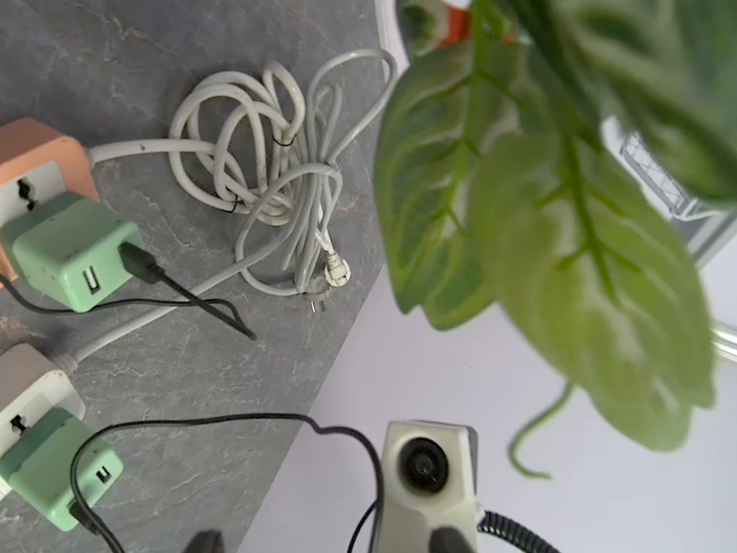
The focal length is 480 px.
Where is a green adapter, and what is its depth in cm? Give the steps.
Location: (62, 240)
Opposite edges: (20, 216), (126, 281)
Size in the image = √((126 − 20)² + (281 − 216)²) = 124 px
Actual size ≈ 5.2 cm
Depth = focal length × actual size ÷ size in the image = 480 × 5.2 ÷ 124 = 20.1 cm
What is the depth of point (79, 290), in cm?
19.9
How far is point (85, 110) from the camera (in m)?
0.26
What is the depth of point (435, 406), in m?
0.77
